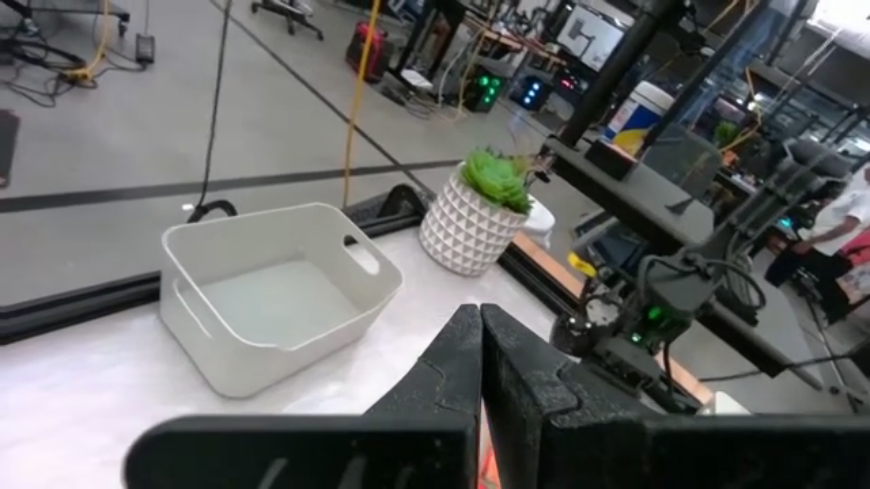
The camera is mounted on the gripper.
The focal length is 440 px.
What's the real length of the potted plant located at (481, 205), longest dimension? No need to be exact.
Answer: About 0.20m
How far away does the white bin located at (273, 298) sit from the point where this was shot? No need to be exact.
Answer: About 0.46m
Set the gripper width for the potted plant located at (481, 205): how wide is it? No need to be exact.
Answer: About 0.12m
